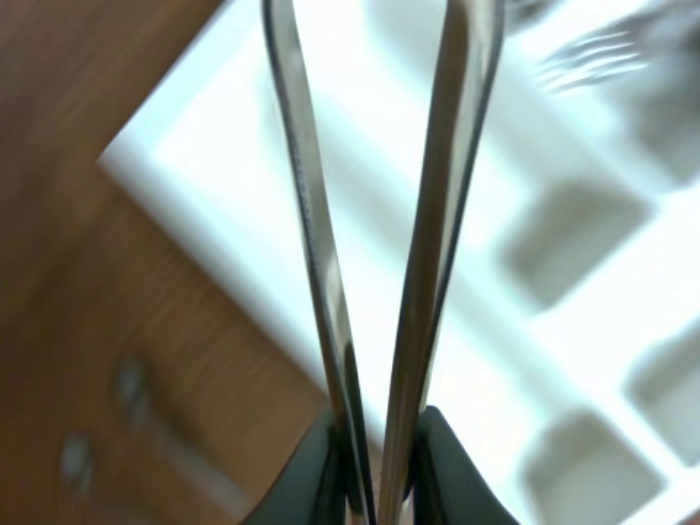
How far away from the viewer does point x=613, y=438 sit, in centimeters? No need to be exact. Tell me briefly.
From the lens, point x=613, y=438 is about 26cm away.
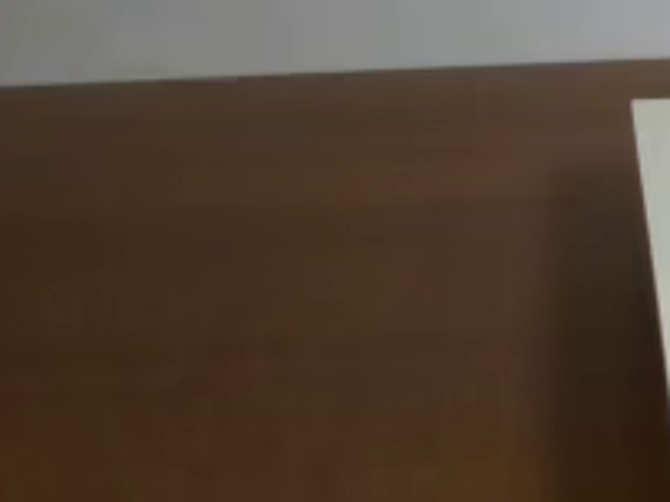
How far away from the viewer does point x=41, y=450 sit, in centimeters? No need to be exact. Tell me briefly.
From the lens, point x=41, y=450 is about 40cm away.
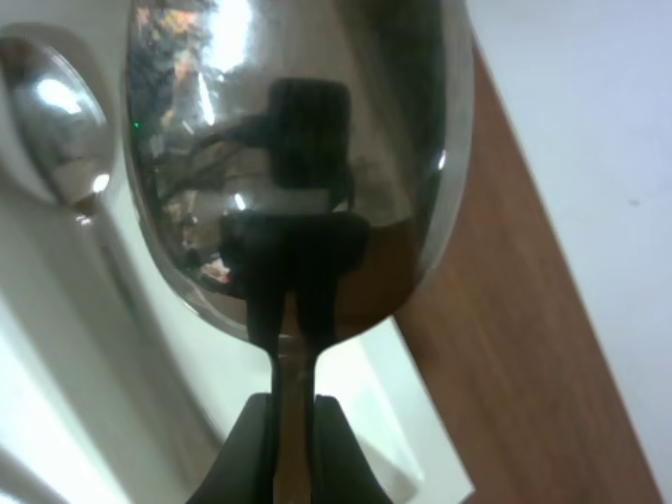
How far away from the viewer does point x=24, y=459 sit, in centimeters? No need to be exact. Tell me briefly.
From the lens, point x=24, y=459 is about 17cm away.
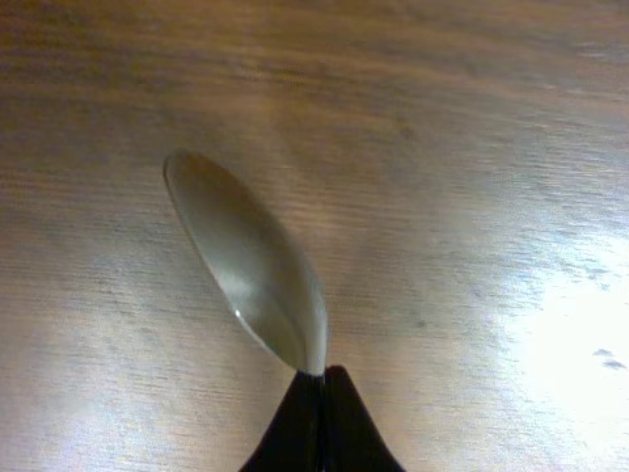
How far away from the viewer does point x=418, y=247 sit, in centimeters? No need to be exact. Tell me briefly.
From the lens, point x=418, y=247 is about 9cm away.
